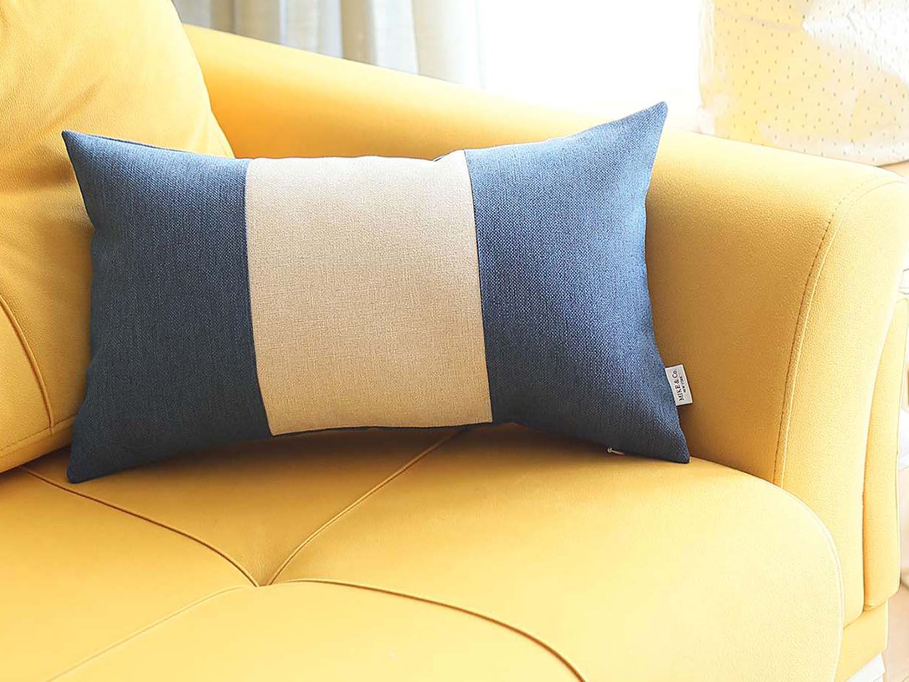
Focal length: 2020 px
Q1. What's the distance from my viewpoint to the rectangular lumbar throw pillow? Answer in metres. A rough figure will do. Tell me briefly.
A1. 1.7 m.

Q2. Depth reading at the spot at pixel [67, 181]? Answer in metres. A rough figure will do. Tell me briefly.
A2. About 1.8 m.

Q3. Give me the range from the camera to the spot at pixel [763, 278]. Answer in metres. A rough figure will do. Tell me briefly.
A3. It's 1.7 m away.

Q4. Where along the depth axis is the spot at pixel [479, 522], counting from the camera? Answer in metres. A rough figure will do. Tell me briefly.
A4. It's roughly 1.6 m from the lens.

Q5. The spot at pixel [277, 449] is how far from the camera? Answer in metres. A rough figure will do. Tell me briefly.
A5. 1.8 m, roughly.

